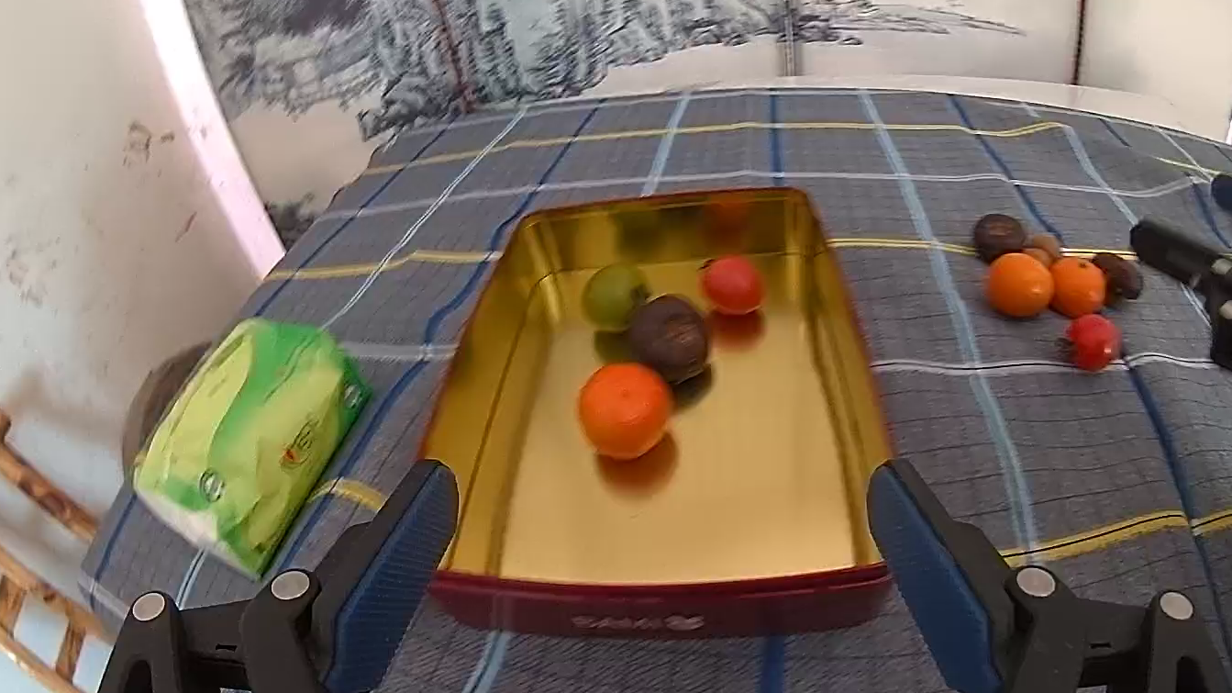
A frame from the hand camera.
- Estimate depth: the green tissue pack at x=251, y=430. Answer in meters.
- 0.218 m.
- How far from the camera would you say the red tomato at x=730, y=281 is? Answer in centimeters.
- 30.0 cm.
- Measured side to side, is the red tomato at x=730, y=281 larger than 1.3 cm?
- Yep.
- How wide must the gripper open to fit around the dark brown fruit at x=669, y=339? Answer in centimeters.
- 3.9 cm.
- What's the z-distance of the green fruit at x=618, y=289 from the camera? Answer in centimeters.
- 29.7 cm.
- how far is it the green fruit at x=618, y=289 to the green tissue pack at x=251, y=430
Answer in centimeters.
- 20.6 cm.
